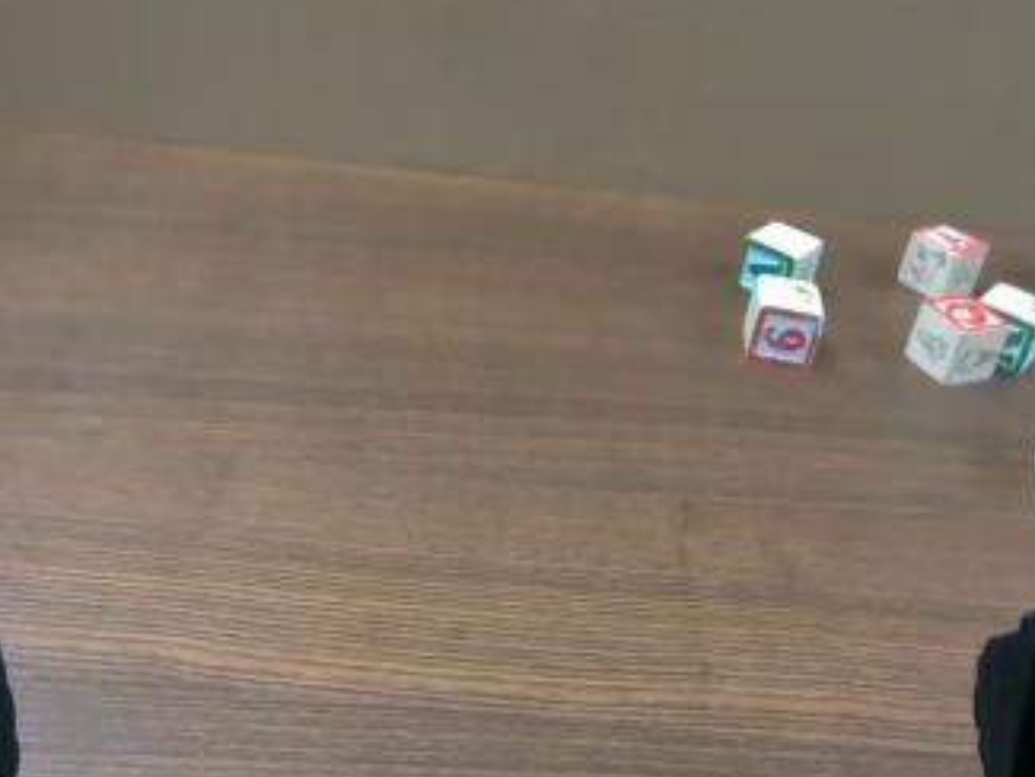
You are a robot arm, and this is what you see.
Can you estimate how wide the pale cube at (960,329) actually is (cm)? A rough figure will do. 4 cm
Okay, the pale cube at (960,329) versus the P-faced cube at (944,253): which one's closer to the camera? the pale cube
